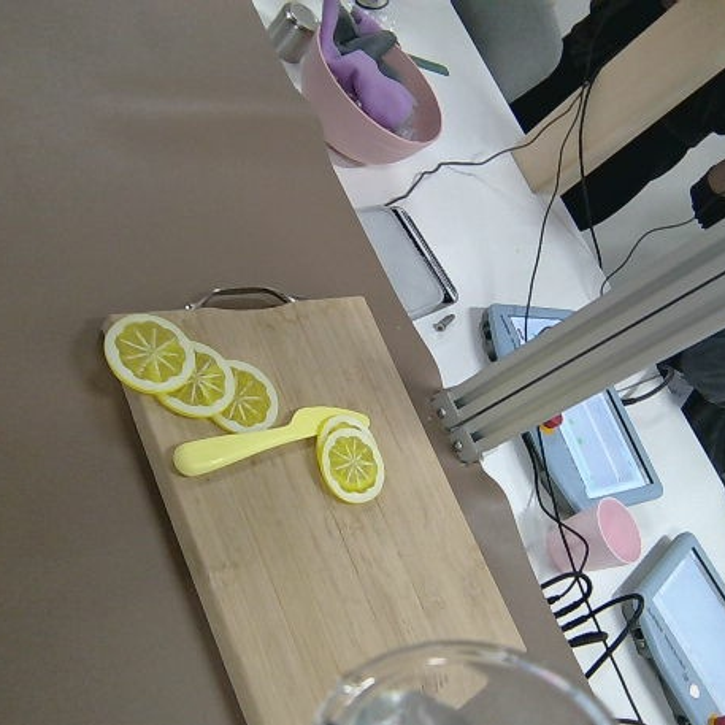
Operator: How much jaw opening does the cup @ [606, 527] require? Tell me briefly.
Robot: Something like 2.5 inches.
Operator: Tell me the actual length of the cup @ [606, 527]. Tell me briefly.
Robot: Looks like 4.0 inches.
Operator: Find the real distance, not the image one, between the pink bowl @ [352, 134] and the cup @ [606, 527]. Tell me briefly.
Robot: Estimated: 21.0 inches.
